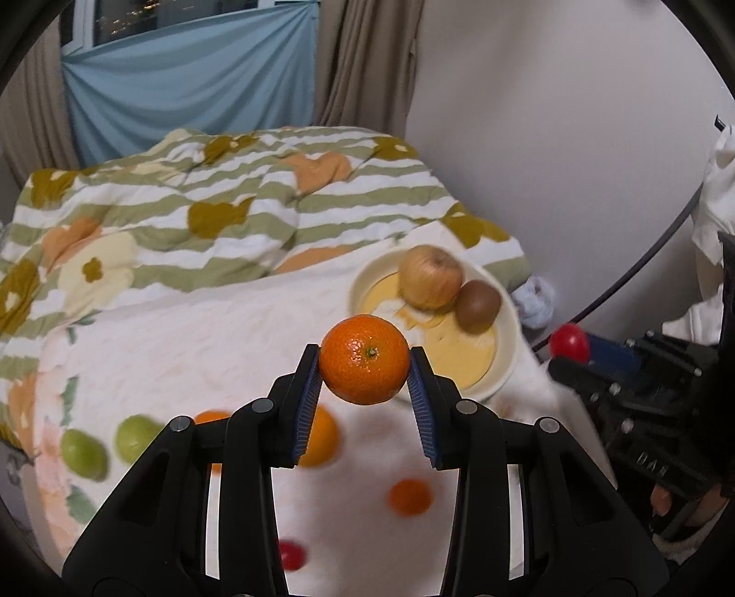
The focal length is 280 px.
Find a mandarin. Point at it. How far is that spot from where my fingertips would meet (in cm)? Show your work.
Where the fingertips would meet: at (365, 354), depth ~ 13.1 cm
Mandarin: at (363, 357), depth ~ 9.7 cm
Forward = object depth - fingertip depth = 9.7 - 13.1 = -3.4 cm
Right of the fingertips ~ 0.0 cm
Down from the fingertips ~ -0.8 cm
Distance = sqrt(forward**2 + right**2 + down**2) = sqrt((-3.4)**2 + 0.0**2 + (-0.8)**2) = 3.5 cm
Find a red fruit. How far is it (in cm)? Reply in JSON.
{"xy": [570, 343], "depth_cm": 13.4}
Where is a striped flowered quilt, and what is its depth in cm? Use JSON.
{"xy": [200, 210], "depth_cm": 59.2}
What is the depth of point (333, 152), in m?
0.893
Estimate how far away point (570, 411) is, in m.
0.239
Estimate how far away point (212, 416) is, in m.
0.181
